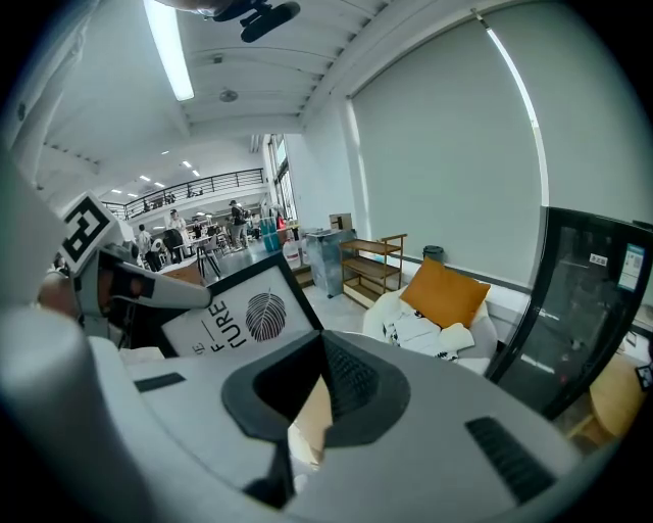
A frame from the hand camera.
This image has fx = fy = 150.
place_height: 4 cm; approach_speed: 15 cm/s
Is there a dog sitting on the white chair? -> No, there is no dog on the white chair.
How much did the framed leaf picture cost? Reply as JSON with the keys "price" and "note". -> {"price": null, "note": "The price can't be told from the photo."}
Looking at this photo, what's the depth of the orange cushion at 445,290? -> 2.8 feet.
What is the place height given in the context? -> 4 cm
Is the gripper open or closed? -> I can't tell for certain from this view whether the gripper is open or closed.
